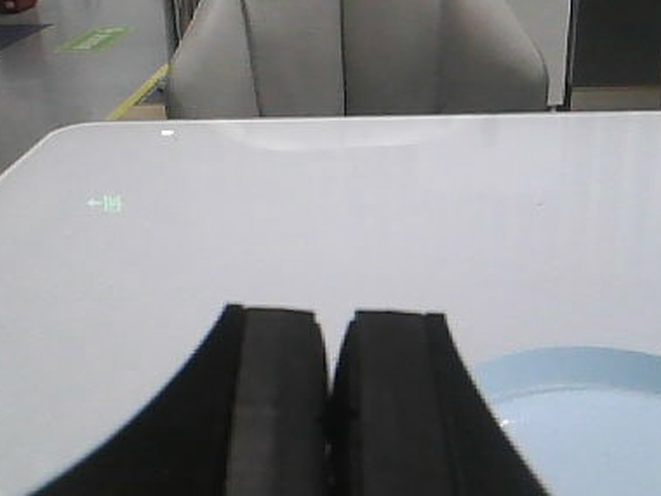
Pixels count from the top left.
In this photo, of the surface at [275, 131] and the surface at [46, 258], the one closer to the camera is the surface at [46, 258].
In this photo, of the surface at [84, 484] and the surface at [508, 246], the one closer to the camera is the surface at [84, 484].
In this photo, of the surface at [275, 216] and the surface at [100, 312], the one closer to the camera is the surface at [100, 312].
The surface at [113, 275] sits 596 millimetres from the camera.
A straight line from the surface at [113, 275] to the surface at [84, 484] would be 535 millimetres long.
